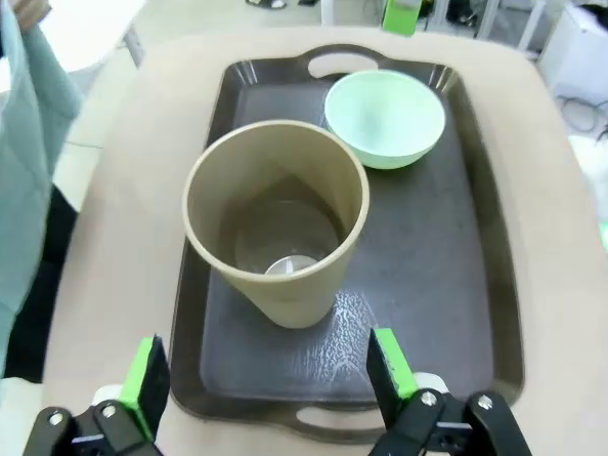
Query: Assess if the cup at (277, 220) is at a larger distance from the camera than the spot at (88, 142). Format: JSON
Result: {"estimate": false}
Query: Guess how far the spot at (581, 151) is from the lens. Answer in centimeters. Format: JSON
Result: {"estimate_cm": 54}
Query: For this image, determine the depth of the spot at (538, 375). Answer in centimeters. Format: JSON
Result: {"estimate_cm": 27}
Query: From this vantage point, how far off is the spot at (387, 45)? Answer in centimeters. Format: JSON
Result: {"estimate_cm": 47}
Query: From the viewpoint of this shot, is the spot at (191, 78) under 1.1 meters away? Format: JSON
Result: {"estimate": true}
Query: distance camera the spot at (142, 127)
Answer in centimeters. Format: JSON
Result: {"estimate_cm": 41}
